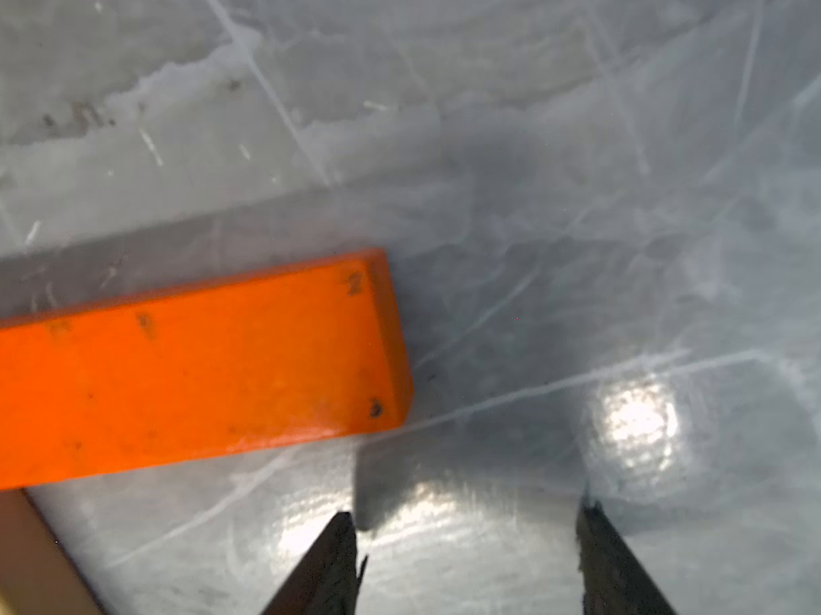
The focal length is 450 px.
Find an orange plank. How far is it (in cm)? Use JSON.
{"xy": [262, 360], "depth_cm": 7.9}
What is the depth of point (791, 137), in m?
0.081
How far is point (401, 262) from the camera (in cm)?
8.9
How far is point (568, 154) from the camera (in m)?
0.083
